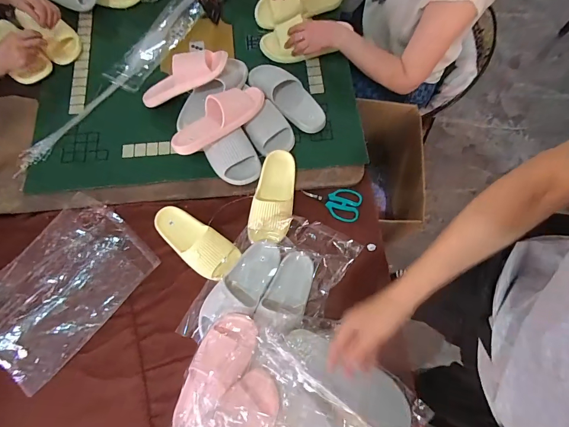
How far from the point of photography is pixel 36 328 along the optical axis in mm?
728

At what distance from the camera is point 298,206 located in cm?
84.8

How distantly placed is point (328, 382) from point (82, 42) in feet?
3.818

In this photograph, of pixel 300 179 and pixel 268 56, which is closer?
pixel 300 179

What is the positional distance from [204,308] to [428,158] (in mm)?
1258

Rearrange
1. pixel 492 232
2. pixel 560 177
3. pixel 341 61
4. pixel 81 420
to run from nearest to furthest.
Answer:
pixel 560 177 < pixel 492 232 < pixel 81 420 < pixel 341 61

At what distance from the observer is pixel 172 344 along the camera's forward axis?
0.747 meters

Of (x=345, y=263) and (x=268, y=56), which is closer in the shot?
(x=345, y=263)

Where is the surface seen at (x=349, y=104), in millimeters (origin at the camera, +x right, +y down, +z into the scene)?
(188, -315, 974)

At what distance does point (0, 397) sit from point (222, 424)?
0.538 metres

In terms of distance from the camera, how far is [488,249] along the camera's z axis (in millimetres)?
400

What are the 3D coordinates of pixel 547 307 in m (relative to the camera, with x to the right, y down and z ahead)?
(0.233, 0.084, 0.292)

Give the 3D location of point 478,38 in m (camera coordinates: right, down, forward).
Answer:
(0.620, -0.558, 1.088)

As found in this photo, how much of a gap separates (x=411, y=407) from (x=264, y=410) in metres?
0.283

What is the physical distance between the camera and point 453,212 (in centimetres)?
149.4

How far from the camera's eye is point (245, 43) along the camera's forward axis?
1.065 meters

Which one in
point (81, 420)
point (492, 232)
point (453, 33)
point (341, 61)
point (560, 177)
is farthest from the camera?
point (341, 61)

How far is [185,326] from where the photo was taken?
721 millimetres

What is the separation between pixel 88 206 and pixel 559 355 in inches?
35.43

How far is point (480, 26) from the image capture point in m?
1.075

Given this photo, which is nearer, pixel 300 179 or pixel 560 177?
pixel 560 177

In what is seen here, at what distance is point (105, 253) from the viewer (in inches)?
31.29

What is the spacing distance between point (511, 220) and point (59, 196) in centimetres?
99.2
